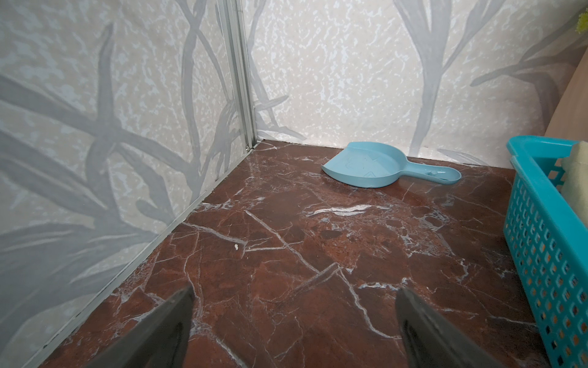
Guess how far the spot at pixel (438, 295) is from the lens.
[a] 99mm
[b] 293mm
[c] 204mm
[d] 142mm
c
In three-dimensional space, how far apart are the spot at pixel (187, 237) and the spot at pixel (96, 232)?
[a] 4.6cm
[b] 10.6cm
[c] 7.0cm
b
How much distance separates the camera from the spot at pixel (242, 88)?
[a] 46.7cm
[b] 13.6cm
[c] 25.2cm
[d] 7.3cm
a
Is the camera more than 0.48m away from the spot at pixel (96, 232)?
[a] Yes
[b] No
b
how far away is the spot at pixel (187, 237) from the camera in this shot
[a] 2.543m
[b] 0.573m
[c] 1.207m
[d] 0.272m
d
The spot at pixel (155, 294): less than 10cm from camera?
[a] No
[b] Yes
a
